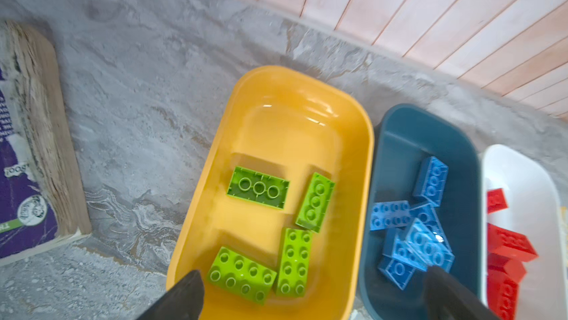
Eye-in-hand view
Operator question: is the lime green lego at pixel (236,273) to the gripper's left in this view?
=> yep
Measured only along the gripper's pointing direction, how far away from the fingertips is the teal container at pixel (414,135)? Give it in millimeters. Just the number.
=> 256
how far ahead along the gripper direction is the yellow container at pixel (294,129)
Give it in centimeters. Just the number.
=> 22.2
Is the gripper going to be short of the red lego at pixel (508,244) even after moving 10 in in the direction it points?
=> nope
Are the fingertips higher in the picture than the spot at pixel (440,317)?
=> yep
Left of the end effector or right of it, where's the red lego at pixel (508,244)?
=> right
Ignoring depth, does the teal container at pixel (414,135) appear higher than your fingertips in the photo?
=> yep
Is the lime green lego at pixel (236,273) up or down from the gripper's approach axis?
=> down
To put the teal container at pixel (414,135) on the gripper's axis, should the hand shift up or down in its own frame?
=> down
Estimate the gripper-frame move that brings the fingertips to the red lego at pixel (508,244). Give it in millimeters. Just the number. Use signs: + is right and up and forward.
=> [279, -164, 165]
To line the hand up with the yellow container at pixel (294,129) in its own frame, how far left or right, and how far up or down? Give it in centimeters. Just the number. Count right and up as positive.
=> [-2.3, -2.4]
